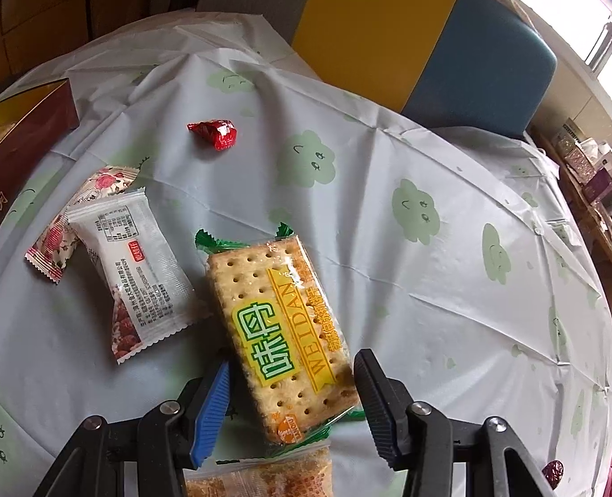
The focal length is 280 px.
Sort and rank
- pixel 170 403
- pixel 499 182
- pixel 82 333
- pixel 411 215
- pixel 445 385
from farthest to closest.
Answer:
pixel 499 182
pixel 411 215
pixel 445 385
pixel 82 333
pixel 170 403

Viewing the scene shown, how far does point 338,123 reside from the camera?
0.24 meters

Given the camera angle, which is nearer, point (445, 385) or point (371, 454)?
point (371, 454)

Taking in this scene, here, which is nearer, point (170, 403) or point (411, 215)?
point (170, 403)

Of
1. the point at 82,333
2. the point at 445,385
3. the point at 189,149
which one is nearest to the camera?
the point at 82,333

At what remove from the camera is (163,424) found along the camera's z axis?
57mm

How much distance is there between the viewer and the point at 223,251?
119 mm

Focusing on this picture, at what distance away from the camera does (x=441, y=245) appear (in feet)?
0.63

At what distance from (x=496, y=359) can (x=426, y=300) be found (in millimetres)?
80

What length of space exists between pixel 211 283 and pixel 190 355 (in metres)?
0.04

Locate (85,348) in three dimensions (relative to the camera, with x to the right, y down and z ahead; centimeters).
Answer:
(-10.7, 4.5, 9.4)

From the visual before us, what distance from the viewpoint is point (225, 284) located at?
0.361 ft

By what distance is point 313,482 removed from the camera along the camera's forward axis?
79 mm

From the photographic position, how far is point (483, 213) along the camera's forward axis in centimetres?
23.8

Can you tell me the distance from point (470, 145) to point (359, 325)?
2.418 ft

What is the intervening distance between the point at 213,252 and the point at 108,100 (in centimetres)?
23.2

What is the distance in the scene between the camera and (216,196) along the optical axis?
159 mm

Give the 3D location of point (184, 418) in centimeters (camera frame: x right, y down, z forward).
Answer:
(-3.5, 4.8, 6.2)

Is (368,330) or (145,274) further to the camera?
(368,330)

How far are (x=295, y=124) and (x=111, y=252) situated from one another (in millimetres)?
175

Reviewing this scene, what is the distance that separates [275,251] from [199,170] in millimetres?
88

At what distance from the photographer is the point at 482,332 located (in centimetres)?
16.4

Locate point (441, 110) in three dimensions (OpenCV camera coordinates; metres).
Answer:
(0.399, -0.417, 0.664)
